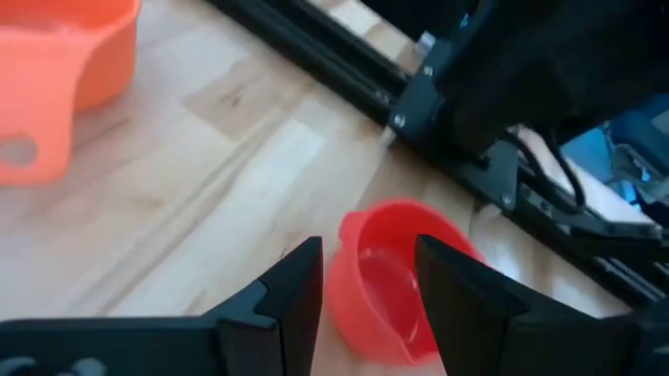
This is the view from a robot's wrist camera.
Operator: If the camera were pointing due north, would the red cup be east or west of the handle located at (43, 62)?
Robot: east
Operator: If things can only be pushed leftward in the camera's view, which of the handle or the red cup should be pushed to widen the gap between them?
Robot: the handle
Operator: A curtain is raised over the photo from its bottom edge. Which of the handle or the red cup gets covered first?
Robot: the red cup
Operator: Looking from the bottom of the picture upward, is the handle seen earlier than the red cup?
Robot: no
